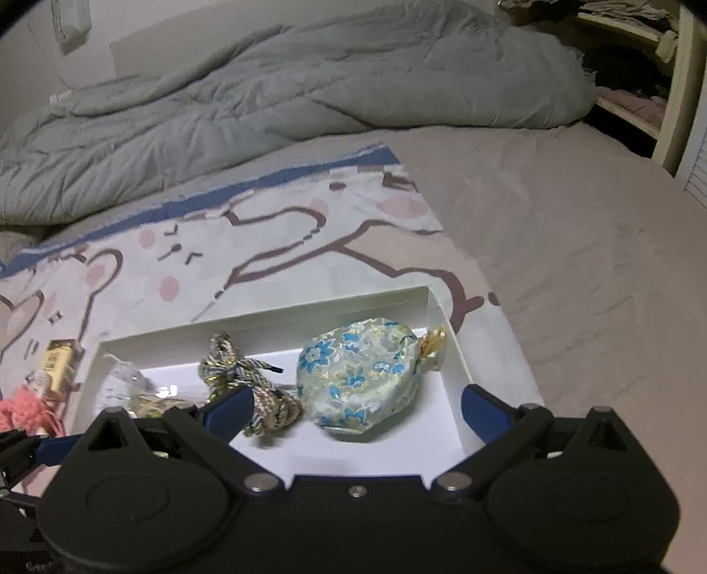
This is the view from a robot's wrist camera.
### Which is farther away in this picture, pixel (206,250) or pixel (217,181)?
It's pixel (217,181).

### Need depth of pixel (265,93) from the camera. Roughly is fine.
55 centimeters or so.

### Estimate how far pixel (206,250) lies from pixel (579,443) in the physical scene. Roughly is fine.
It comes to 43 centimeters.

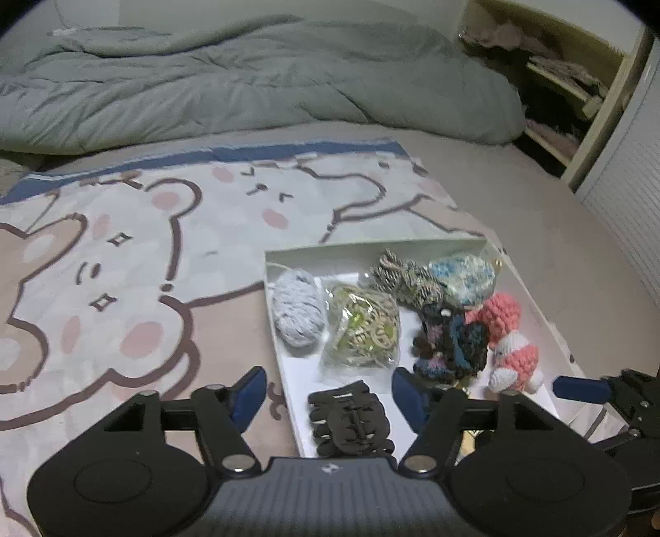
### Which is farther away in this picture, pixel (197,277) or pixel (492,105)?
It's pixel (492,105).

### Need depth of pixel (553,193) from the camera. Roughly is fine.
73 centimeters or so.

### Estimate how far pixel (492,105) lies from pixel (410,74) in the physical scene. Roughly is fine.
It comes to 30 centimeters.

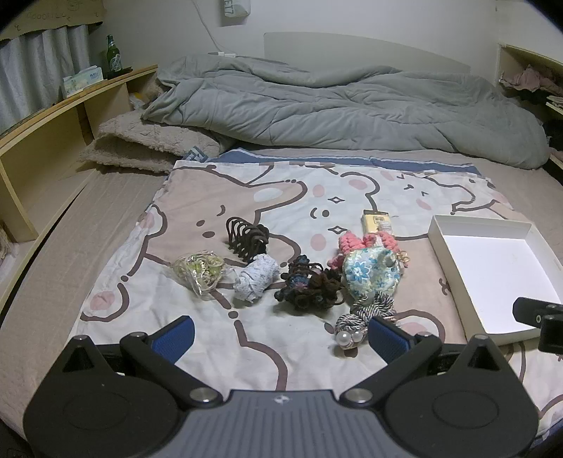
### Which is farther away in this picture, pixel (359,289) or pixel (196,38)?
It's pixel (196,38).

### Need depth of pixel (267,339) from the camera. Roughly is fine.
34 centimeters or so.

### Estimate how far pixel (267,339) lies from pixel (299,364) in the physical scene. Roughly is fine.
It comes to 6 centimeters.

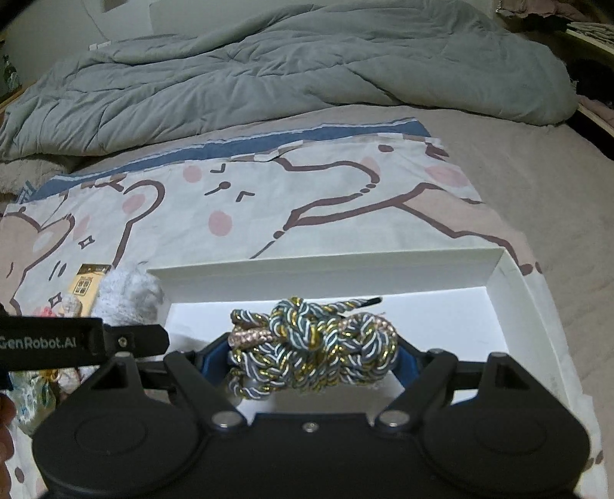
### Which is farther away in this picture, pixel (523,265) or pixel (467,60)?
It's pixel (467,60).

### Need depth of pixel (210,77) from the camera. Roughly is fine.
53 centimeters or so.

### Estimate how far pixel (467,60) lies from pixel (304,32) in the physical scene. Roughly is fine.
It comes to 47 centimeters.

